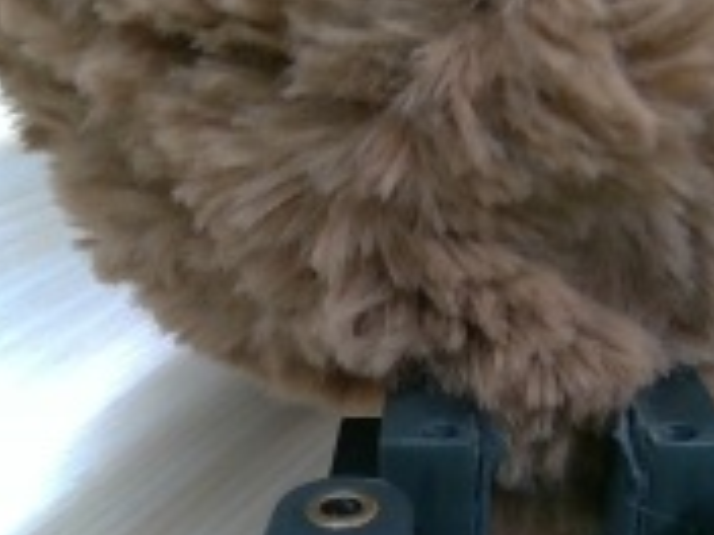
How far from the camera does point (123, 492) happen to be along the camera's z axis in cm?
16.1

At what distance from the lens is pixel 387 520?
0.07 meters

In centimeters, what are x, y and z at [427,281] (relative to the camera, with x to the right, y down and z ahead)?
(0.7, 0.1, 8.6)

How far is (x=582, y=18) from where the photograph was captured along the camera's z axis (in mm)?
75

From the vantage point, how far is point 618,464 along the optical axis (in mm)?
84

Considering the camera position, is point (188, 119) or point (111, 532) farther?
point (111, 532)

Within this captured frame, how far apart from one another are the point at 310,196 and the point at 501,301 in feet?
0.07

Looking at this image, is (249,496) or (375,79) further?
(249,496)

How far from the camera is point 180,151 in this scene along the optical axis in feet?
0.29

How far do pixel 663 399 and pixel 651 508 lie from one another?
0.041 ft

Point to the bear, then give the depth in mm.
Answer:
(501, 107), 79 mm

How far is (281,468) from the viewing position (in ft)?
0.56

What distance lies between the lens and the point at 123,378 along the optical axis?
0.18 metres

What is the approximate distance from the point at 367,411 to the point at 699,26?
0.05 metres

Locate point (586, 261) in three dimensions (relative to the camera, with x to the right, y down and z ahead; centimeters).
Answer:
(2.3, -0.1, 8.5)

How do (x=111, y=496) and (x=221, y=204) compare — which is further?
(x=111, y=496)

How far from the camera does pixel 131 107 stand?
3.52 inches
